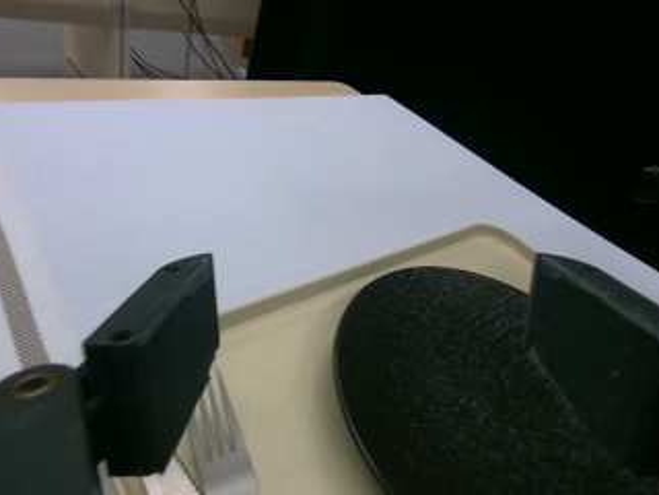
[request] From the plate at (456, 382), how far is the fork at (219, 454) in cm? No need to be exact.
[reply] 14
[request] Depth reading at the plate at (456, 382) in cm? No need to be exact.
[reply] 27
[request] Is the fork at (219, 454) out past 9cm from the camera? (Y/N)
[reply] Y.
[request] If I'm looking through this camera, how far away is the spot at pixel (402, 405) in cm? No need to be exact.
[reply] 24
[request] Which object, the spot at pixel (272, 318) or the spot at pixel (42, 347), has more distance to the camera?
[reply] spot at pixel (272, 318)
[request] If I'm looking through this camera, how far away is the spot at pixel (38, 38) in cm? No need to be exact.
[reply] 140
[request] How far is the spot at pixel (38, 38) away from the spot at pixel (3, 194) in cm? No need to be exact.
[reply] 143
